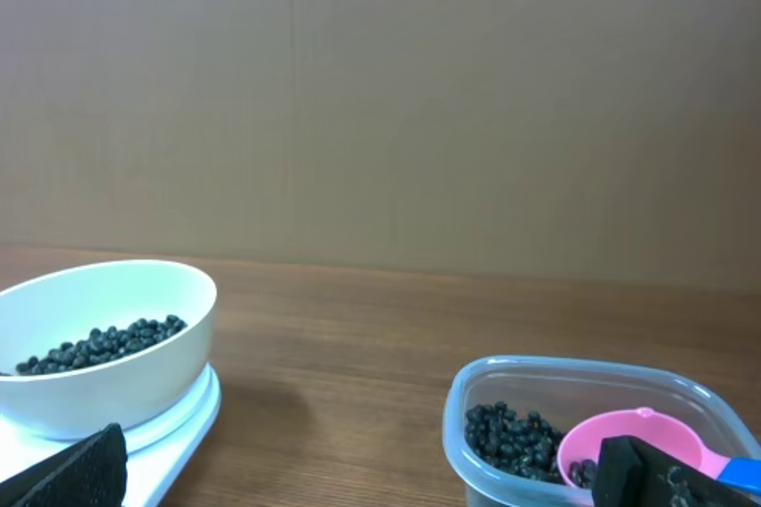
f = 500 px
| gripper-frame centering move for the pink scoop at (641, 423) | right 15.6 centimetres and down 12.4 centimetres |
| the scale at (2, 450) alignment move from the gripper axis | left 24.1 centimetres and down 16.8 centimetres |
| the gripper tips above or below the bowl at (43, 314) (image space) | below |
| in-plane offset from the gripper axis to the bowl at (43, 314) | left 25.4 centimetres and down 11.6 centimetres |
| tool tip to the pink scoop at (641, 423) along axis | 15.3 centimetres |
